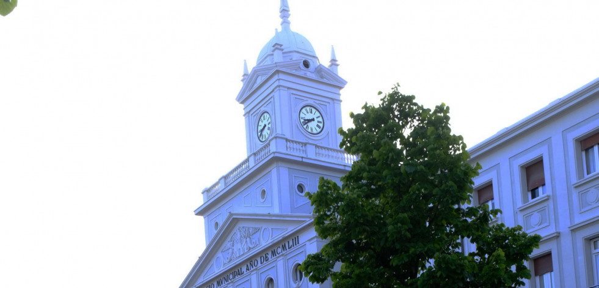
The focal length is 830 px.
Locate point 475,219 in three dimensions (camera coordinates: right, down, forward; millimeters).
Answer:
(3883, 1672, 18344)

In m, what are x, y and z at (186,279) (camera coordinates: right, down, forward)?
(-6.36, 7.63, 46.78)

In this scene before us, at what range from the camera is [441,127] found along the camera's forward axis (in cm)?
1898

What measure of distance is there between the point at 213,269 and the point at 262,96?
10.2m

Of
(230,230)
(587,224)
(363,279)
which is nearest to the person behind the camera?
(363,279)

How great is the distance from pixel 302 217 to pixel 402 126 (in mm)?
19821

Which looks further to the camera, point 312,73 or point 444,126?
point 312,73

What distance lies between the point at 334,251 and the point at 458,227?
2749mm

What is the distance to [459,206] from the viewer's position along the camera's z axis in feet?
61.5

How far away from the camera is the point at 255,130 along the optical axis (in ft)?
157

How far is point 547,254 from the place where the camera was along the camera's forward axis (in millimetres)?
24312

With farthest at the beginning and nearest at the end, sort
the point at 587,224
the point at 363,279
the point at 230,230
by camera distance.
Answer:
the point at 230,230 > the point at 587,224 > the point at 363,279

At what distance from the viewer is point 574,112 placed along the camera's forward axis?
78.5 feet

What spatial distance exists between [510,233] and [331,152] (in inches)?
1048

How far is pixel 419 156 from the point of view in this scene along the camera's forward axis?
18.3 m

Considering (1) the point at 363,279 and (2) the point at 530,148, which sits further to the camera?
(2) the point at 530,148

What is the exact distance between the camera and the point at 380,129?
736 inches

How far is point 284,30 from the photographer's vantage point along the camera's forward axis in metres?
48.9

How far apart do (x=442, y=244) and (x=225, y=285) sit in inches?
1069

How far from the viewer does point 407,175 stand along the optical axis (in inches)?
698

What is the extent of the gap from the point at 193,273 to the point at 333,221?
2886 centimetres

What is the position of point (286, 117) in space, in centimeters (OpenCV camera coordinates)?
(-74, -147, 4547)

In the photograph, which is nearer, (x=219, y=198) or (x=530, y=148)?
(x=530, y=148)
